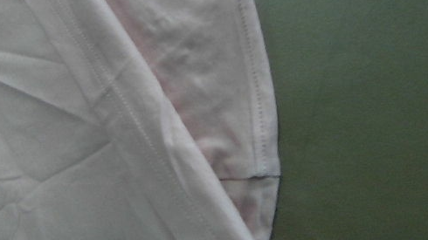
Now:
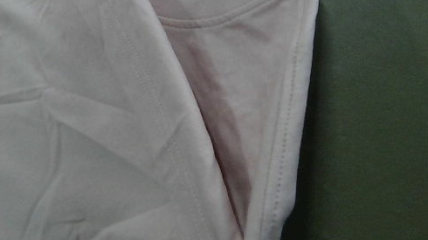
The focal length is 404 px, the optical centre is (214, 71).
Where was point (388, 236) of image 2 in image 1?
out of view
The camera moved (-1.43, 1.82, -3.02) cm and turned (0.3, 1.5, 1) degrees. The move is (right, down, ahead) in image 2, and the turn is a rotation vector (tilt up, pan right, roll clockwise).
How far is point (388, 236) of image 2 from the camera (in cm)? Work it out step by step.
Match in image 1: out of view, so can't triangulate
Depth ≈ 20.2 cm
